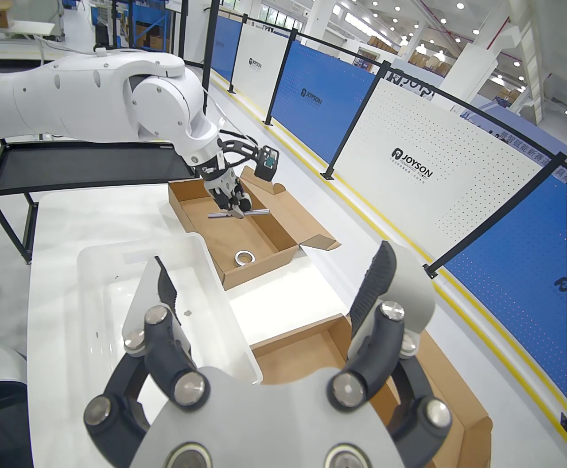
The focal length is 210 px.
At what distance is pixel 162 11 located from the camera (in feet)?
9.097

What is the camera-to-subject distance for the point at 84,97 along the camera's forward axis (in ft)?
0.850

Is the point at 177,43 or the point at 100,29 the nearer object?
the point at 100,29

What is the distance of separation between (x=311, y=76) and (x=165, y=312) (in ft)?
8.720

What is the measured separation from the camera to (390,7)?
356.2cm

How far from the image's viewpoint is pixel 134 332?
0.079 m

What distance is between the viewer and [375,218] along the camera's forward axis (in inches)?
72.55

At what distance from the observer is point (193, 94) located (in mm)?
304

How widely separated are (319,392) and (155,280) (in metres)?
0.081

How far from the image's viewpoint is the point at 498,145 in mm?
1228

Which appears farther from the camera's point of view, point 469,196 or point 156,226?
point 469,196

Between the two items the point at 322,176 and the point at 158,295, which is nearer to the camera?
the point at 158,295

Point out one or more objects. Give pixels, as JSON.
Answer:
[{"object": "rod", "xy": [254, 213]}, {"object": "clear bin", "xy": [204, 254]}]

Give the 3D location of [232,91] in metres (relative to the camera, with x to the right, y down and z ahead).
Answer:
(-0.708, -2.233, 3.237)

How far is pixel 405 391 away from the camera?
0.246 feet

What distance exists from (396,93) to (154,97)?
1953mm

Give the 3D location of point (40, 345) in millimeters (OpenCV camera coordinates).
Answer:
(-352, 160, 296)

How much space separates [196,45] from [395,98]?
12.404 feet
